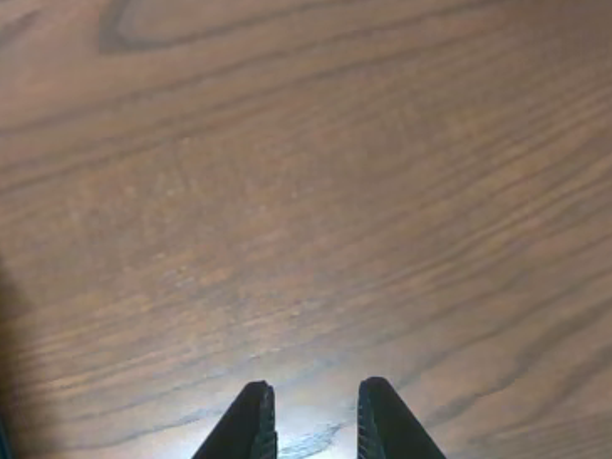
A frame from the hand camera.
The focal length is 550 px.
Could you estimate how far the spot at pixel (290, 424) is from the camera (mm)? Approximately 282 mm.
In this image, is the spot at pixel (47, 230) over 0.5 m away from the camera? Nope
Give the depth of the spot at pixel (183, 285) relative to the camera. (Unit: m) The spot at pixel (183, 285) sits about 0.290 m away.
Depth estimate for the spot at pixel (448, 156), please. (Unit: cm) It's about 26.6 cm away.
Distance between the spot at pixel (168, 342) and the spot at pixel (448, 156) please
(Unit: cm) Roughly 17.5 cm.
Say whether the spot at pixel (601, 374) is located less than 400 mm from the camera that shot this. Yep
